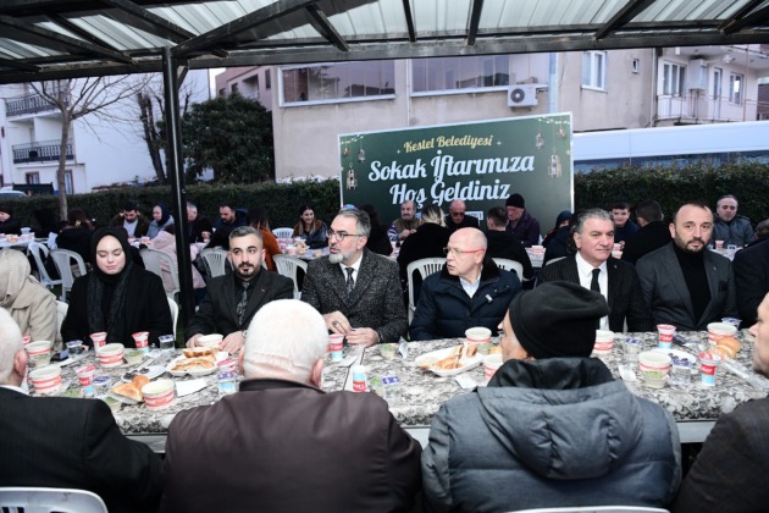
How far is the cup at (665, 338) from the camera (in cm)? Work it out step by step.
Opposite edges: (666, 324), (666, 349)
Real size ~ 10.2 cm
Apparent size = 349 - 324 = 25 px
Focal length ~ 510 px
Depth = focal length * real size / apparent size = 510 * 10.2 / 25 = 208.1 cm
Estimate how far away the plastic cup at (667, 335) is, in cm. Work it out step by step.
Opposite edges: (666, 324), (666, 349)
Real size ~ 10.2 cm
Apparent size = 349 - 324 = 25 px
Depth = focal length * real size / apparent size = 510 * 10.2 / 25 = 208.1 cm
